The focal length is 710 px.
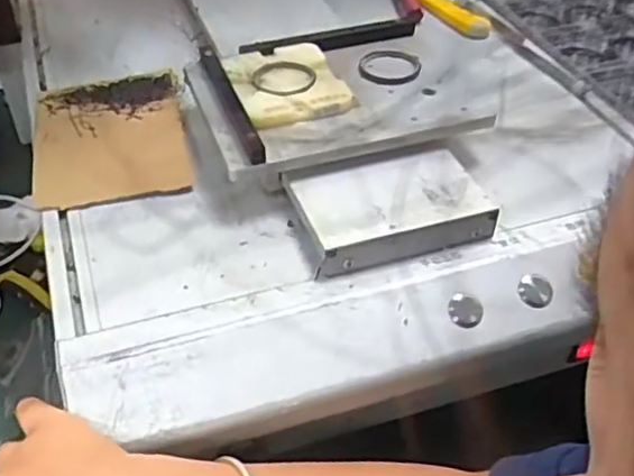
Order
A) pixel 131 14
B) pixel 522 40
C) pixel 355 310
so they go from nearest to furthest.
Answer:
pixel 355 310 → pixel 522 40 → pixel 131 14

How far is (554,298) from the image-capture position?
0.453 metres

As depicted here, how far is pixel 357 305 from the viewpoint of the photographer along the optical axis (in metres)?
0.432

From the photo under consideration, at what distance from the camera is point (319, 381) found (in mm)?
415

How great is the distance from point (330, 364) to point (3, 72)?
1.630ft

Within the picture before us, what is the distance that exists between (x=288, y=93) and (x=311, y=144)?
47 millimetres

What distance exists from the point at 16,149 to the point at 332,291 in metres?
0.469

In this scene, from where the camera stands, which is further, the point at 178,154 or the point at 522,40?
the point at 522,40

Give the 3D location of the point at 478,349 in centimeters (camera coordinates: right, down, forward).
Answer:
(9.8, 6.8, 43.5)

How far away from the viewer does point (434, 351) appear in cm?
43.1

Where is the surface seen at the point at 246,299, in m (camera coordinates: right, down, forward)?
(-0.043, 0.037, 0.431)

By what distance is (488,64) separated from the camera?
58.4 cm

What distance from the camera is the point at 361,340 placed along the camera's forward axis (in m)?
0.428

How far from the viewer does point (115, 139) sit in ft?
1.794

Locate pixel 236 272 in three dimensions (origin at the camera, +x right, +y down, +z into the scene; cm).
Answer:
(-5.1, 2.2, 44.7)

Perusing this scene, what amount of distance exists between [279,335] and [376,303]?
0.206 ft

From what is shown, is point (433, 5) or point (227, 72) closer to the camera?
point (227, 72)

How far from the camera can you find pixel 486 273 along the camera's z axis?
0.454 meters

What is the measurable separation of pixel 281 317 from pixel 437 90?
0.216 m

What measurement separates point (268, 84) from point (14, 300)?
1.019 feet

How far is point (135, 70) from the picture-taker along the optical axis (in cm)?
64.0

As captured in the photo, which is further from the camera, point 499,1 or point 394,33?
point 499,1

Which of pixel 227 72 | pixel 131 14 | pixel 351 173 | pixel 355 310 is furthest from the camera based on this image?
pixel 131 14
